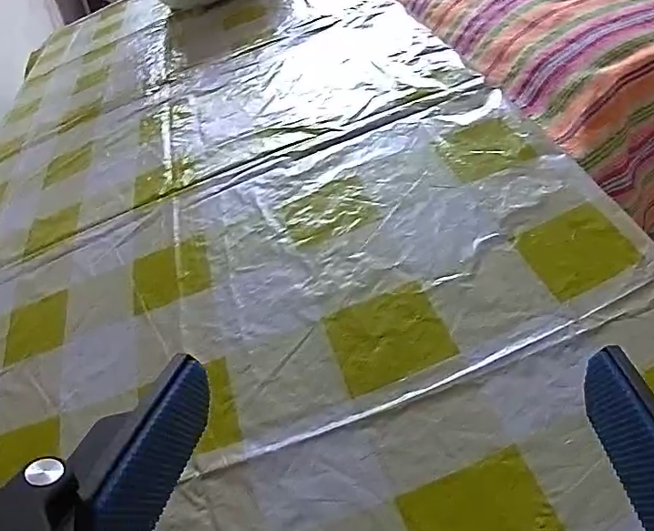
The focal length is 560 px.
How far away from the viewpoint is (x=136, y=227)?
0.40 meters

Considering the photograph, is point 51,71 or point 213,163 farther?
point 51,71

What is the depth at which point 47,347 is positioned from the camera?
0.33 metres

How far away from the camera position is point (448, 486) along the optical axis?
0.21 metres

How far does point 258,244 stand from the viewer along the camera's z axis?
1.142 ft

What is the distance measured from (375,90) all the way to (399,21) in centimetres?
14.2

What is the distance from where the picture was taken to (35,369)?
32.3 centimetres

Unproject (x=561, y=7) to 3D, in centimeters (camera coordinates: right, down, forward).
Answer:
(22.0, -24.4, 45.8)

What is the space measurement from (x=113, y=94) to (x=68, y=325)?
1.176 feet

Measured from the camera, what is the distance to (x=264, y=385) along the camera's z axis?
0.897 ft

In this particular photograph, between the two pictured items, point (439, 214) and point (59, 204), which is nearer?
point (439, 214)

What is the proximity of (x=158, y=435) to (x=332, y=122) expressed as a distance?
0.36m

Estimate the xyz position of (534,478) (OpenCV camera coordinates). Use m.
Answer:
(0.080, 0.088, 0.203)

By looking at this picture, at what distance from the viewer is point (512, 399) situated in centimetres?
23.1

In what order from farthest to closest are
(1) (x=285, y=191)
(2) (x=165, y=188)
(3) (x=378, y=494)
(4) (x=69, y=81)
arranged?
(4) (x=69, y=81), (2) (x=165, y=188), (1) (x=285, y=191), (3) (x=378, y=494)

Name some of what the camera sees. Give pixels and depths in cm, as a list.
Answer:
- table [307, 244]: 33.5 cm

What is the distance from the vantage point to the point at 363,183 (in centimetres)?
36.2

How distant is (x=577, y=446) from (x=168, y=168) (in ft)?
1.20
